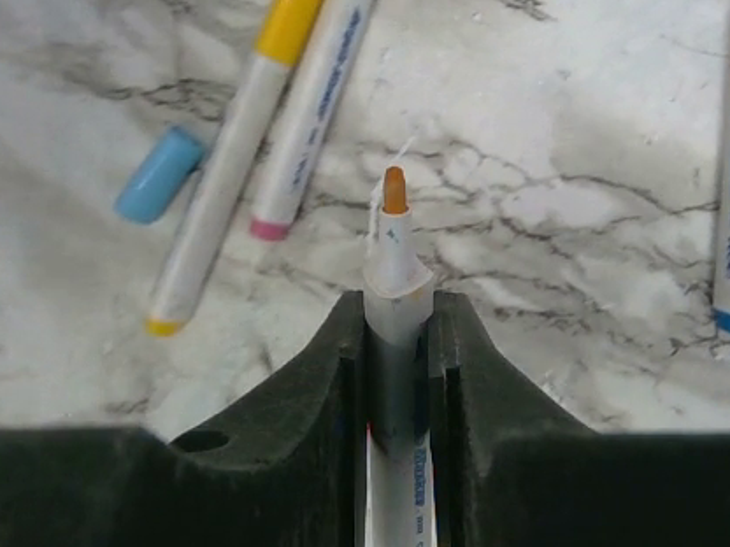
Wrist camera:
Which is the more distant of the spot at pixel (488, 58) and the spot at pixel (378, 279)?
the spot at pixel (488, 58)
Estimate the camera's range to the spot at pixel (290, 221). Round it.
21 cm
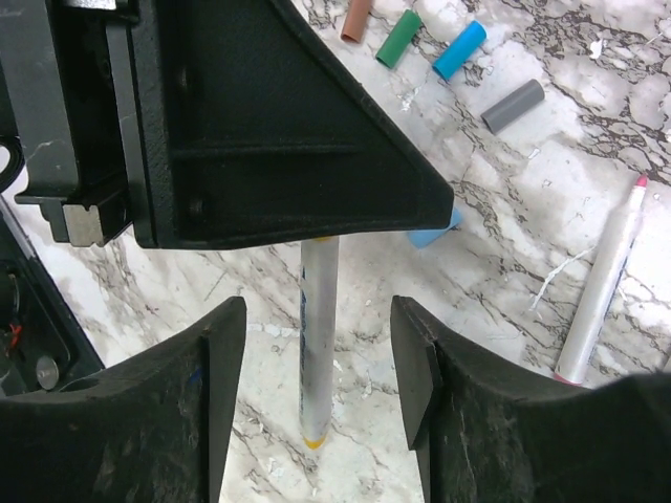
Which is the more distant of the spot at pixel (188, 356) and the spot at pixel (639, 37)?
the spot at pixel (639, 37)
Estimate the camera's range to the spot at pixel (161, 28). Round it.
8 cm
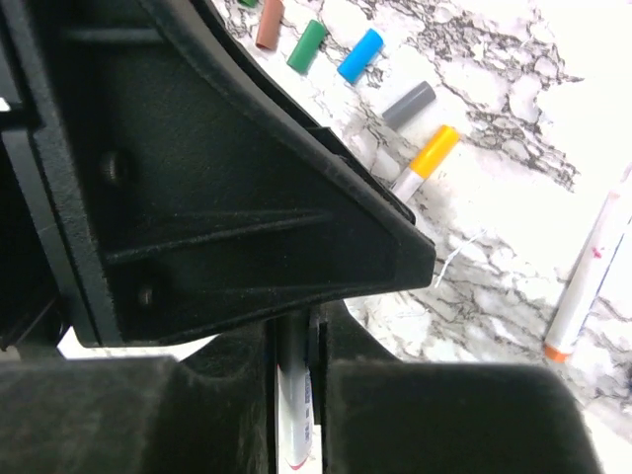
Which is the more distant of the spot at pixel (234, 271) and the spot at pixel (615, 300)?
the spot at pixel (615, 300)
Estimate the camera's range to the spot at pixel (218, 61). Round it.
7 cm
